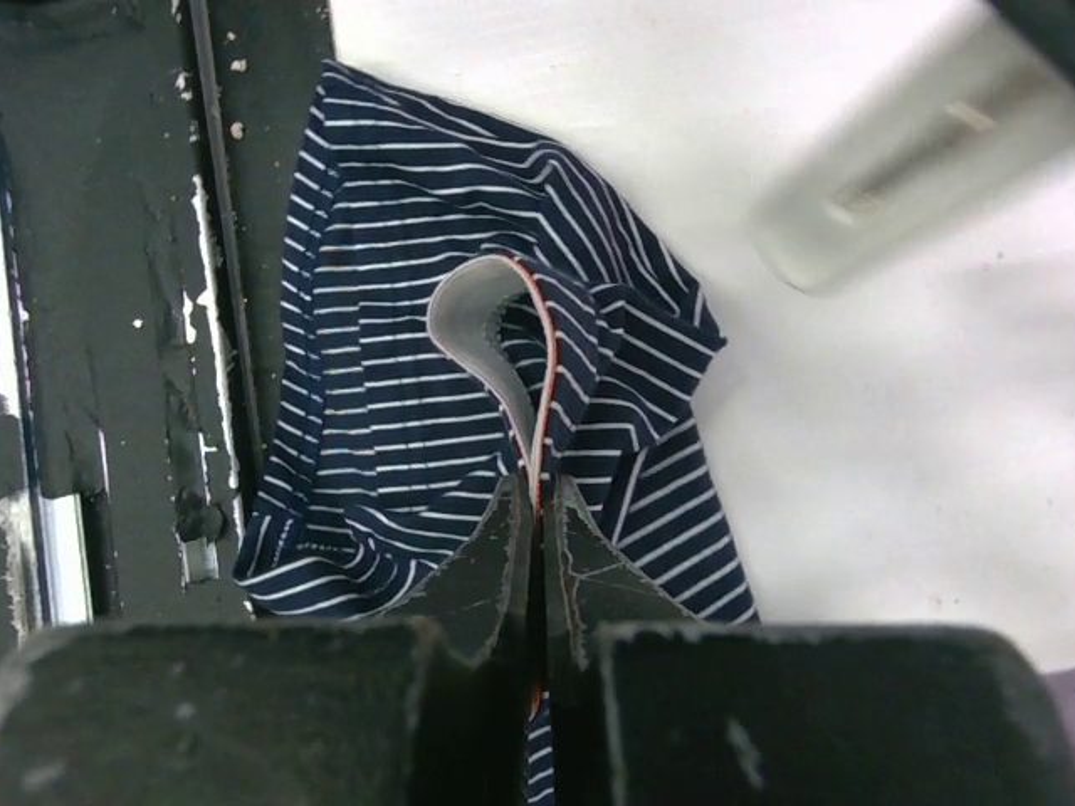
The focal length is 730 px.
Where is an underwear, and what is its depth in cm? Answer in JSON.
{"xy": [452, 217], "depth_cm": 21.4}
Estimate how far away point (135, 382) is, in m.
0.217
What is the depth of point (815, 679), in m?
0.033
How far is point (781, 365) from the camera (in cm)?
21.8
